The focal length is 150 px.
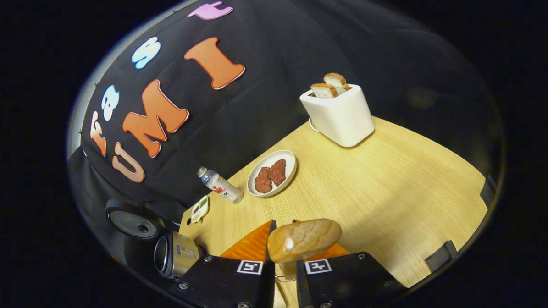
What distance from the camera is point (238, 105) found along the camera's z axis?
579 millimetres

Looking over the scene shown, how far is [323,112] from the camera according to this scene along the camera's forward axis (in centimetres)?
32.6

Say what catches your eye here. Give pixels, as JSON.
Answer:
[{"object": "brown wooden spoon", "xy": [304, 239]}]

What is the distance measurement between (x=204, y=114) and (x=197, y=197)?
56.9cm

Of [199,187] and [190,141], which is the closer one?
[190,141]

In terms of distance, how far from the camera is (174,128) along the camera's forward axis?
56.2 cm

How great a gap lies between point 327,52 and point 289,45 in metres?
0.19

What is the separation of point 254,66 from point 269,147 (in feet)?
1.41

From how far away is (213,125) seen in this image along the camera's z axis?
23.65 inches

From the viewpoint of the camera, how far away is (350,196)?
26.5 cm

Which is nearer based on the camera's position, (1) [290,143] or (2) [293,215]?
(2) [293,215]

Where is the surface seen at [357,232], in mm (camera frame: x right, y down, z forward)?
(147, 159, 197)

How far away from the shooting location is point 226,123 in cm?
61.0

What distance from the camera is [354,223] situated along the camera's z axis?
8.45 inches

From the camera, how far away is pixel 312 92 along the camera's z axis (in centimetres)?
41.8

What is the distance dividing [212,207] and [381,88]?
1.02 metres

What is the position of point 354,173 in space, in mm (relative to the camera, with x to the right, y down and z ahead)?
(184, 50, 300)

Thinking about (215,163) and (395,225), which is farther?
(215,163)
